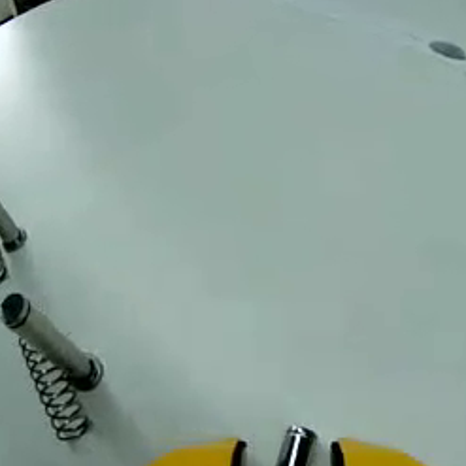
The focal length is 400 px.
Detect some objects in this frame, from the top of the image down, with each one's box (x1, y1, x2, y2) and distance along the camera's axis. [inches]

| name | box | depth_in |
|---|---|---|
| metal pin | [0, 292, 104, 391] | 4.2 |
| metal spring | [19, 340, 91, 441] | 5.6 |

